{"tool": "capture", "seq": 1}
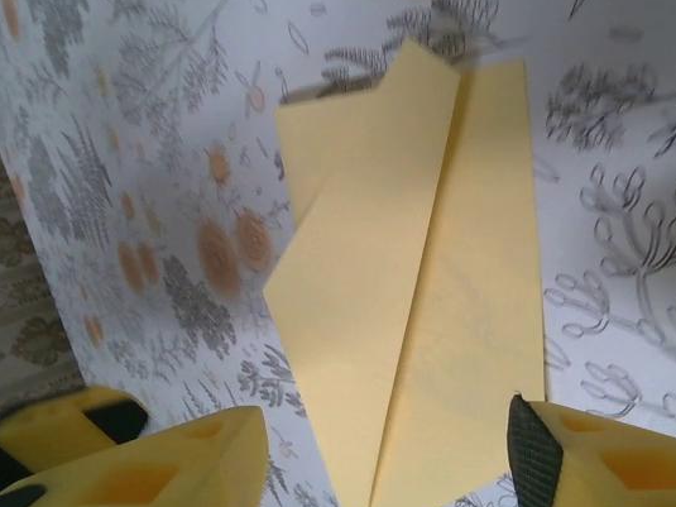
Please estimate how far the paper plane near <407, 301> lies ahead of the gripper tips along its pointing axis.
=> 2.5 in
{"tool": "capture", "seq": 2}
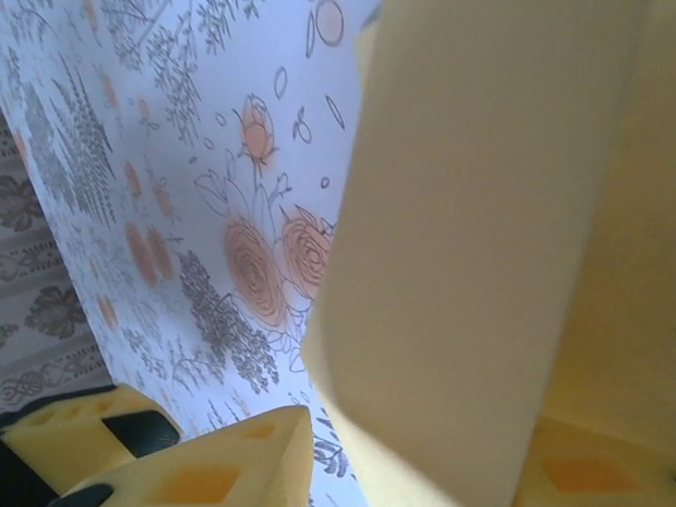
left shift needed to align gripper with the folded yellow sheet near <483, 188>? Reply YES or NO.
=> NO
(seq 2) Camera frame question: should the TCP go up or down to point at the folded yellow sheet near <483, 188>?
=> up
